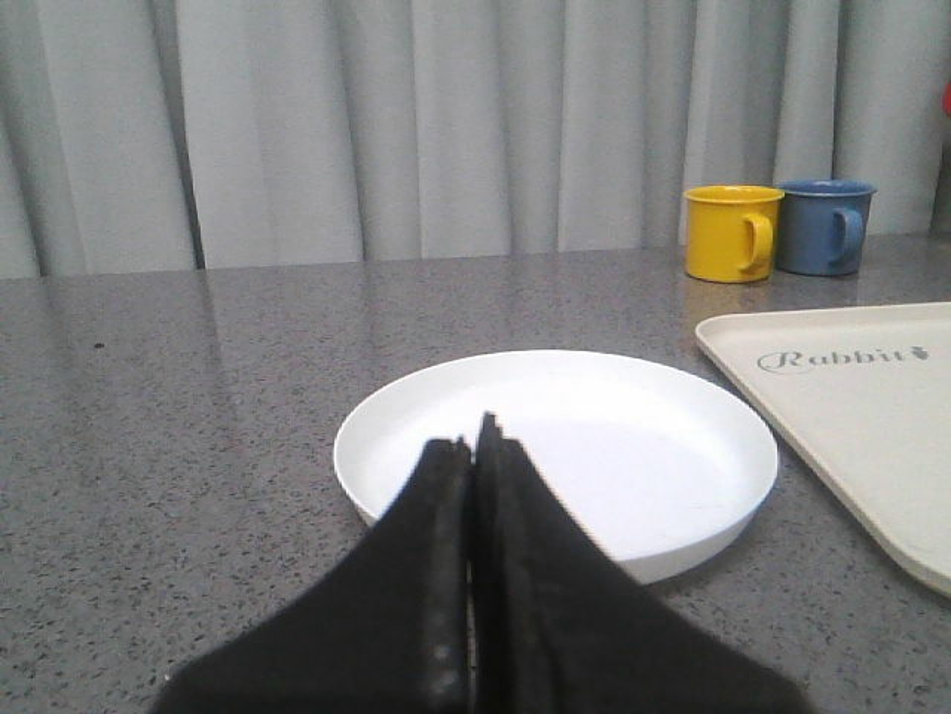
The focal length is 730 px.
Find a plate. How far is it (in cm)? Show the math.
Position in the image: (661, 464)
Edges: (355, 409), (763, 496)
Apparent span = √((763 - 355)² + (496 - 409)²) = 417 px
Actual span ≈ 18.0 cm
Depth = focal length · actual span / apparent span = 730 · 18.0 / 417 = 31.5 cm
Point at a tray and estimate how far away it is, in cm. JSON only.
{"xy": [850, 383], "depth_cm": 39.4}
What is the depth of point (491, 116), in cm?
68.1
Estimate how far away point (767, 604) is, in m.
0.24
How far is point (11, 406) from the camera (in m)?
0.42
